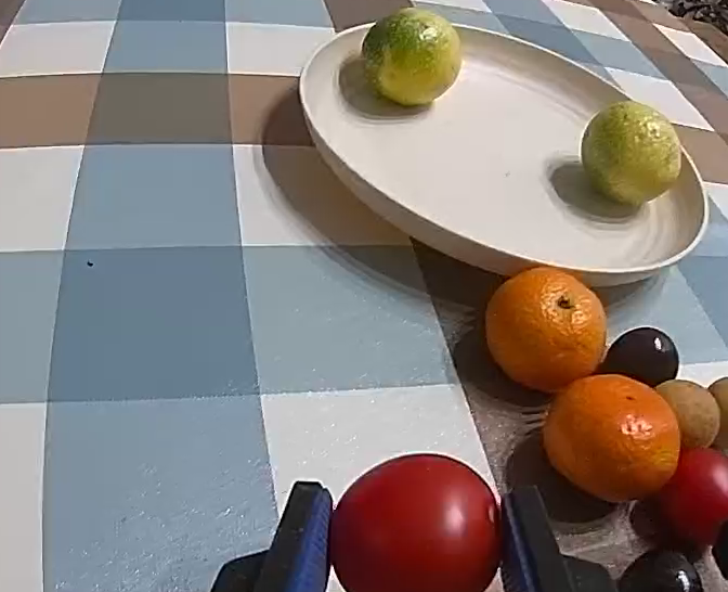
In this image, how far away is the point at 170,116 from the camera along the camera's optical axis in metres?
0.29

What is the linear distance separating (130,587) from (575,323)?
0.15m

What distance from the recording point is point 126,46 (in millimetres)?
327

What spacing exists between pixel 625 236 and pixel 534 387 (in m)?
0.12

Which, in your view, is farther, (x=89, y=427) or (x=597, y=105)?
(x=597, y=105)

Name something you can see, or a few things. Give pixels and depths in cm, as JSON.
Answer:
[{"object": "plate", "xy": [489, 201], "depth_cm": 28.4}, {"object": "red tomato", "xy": [414, 537], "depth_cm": 10.7}]

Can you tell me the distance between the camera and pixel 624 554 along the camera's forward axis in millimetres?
182

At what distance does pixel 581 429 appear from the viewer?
0.578 feet

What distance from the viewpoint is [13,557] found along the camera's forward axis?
147mm

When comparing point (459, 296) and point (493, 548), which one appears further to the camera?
point (459, 296)

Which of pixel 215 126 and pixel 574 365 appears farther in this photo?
pixel 215 126

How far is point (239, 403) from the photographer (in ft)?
0.64

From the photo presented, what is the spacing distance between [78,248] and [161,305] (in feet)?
0.14

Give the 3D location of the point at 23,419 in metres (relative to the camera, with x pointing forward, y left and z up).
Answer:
(0.175, 0.100, -0.034)

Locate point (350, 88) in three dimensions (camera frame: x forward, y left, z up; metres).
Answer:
(0.319, 0.008, 0.102)

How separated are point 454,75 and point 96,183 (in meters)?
0.17

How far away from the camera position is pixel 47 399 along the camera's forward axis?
0.18 m

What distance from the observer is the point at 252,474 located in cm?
18.0
